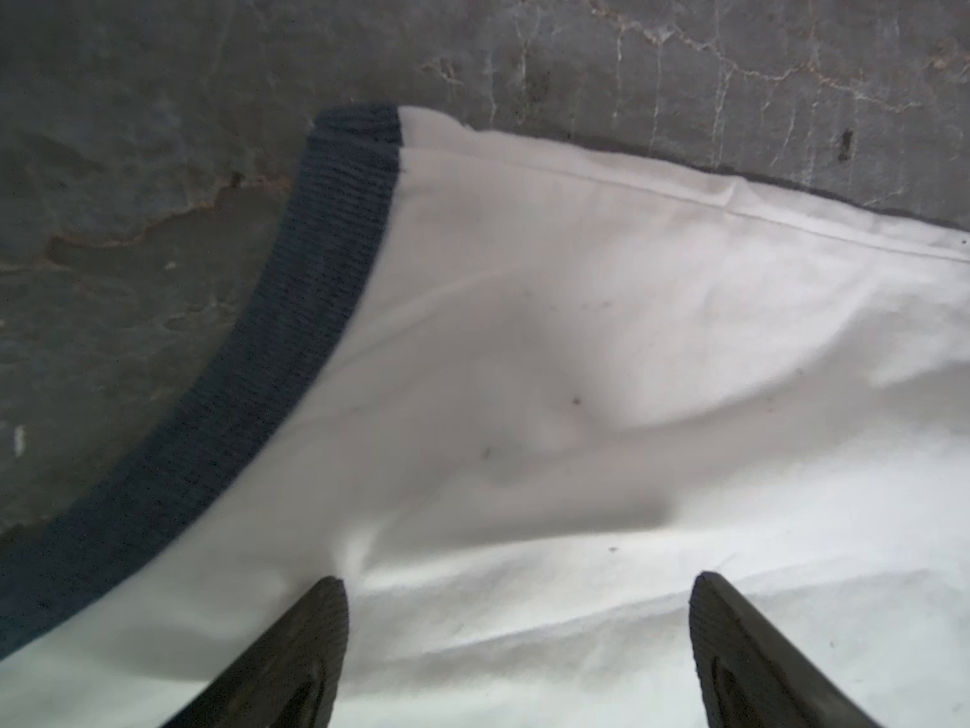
(1) Suppose you stand behind the camera facing the same way. Which shoulder, right or left, is the navy-trimmed strap at (141, 509) closer to? Return JSON.
Solution: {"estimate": "left"}
(2) Suppose the picture were reflected as in a mirror. Where would the navy-trimmed strap at (141, 509) sit relative to the gripper, right or left? Return JSON.
Solution: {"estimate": "right"}
